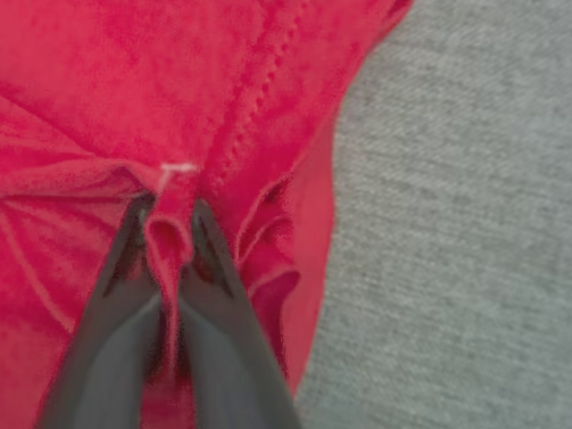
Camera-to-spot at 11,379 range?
About 0.11 m
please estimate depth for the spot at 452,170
About 0.11 m
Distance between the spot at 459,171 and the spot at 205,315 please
About 0.06 m
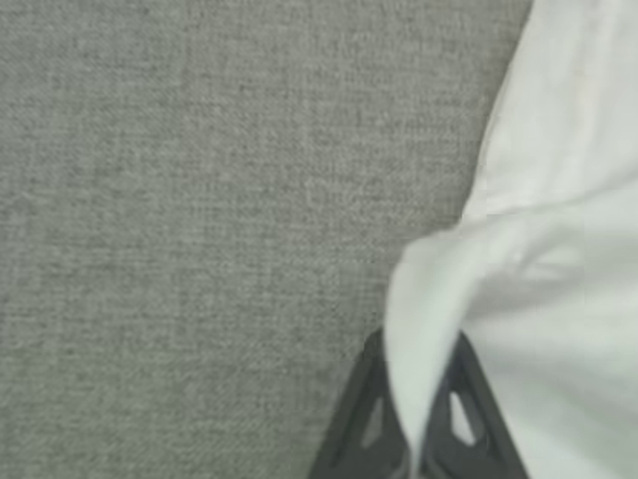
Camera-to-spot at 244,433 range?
About 0.13 m
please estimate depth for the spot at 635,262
About 0.13 m
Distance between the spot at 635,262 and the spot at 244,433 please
About 0.08 m
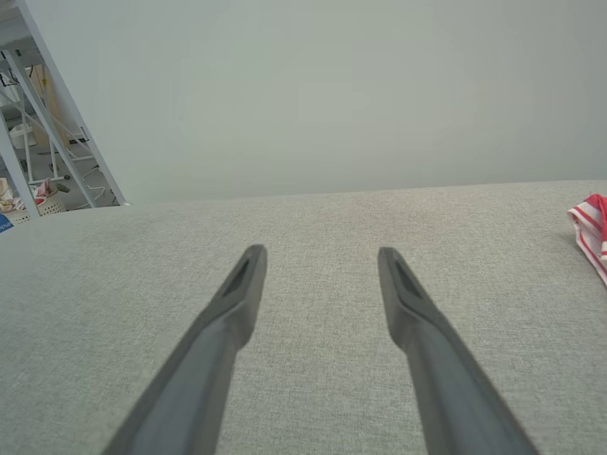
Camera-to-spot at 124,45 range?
About 0.62 m
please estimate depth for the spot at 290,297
About 0.27 m
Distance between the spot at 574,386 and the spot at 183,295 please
About 0.30 m
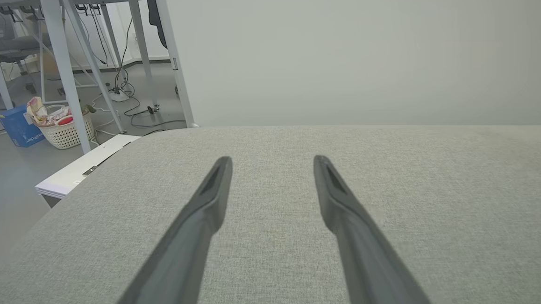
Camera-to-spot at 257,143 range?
About 0.40 m
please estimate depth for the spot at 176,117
About 1.47 m
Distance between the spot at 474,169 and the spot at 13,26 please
About 3.22 m
